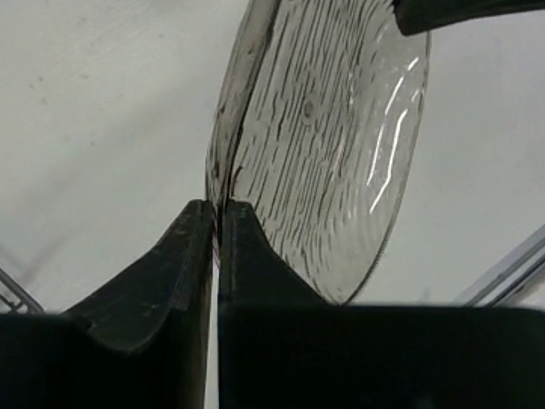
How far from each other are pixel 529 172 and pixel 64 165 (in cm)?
40.3

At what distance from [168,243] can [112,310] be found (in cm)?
3.2

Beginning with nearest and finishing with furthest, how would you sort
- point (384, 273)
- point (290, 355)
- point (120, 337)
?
point (290, 355), point (120, 337), point (384, 273)

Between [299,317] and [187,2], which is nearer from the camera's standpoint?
[299,317]

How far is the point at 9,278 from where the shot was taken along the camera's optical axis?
414mm

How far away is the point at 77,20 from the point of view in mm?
408

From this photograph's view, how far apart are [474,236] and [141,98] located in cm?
31.3

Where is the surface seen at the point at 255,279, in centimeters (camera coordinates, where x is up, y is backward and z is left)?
(-1.2, -9.4, 0.3)

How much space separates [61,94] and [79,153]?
0.145ft

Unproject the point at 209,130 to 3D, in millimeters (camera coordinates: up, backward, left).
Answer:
(57, -448, 49)

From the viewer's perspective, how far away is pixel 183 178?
446 millimetres

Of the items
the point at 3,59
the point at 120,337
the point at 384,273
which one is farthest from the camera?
the point at 384,273

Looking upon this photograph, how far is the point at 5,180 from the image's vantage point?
0.406 metres

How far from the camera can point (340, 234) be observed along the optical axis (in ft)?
0.758

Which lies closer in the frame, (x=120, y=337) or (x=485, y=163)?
(x=120, y=337)

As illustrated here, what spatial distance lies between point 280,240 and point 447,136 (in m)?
0.353

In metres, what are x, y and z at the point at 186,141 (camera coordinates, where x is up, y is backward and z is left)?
(0.048, -0.444, 0.065)

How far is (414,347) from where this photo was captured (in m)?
0.034

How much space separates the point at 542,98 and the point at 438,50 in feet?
0.382

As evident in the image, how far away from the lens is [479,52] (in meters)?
0.514

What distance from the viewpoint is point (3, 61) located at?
39.6 cm

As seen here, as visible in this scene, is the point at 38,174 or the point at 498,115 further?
the point at 498,115

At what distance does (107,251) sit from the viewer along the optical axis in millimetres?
435
